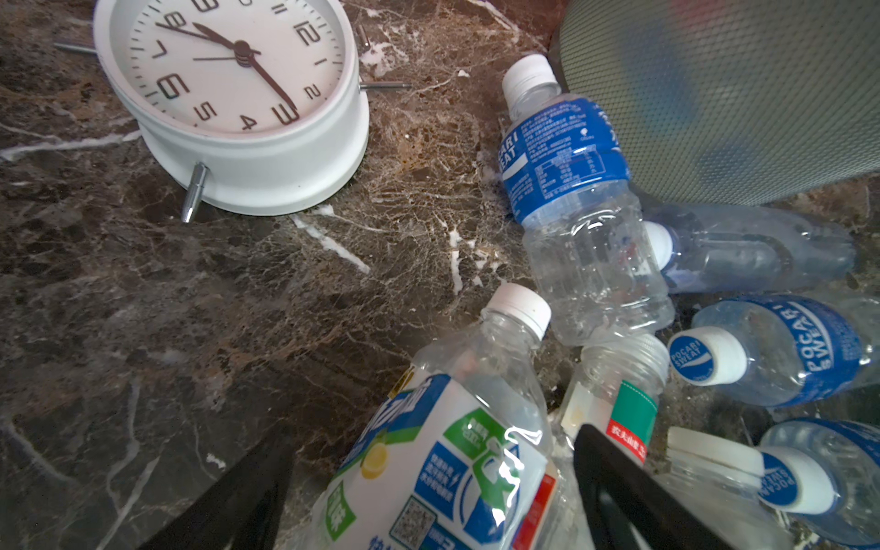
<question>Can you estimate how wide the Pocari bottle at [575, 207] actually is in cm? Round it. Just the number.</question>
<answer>6</answer>
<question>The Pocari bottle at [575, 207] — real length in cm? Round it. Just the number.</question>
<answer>15</answer>
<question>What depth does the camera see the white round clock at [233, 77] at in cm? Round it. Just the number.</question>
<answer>14</answer>
